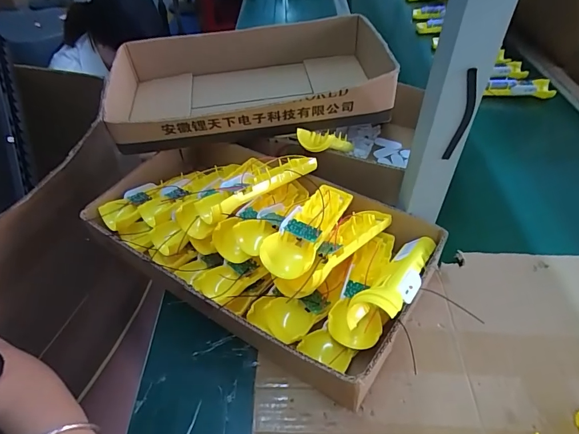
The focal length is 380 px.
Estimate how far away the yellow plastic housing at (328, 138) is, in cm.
59.3
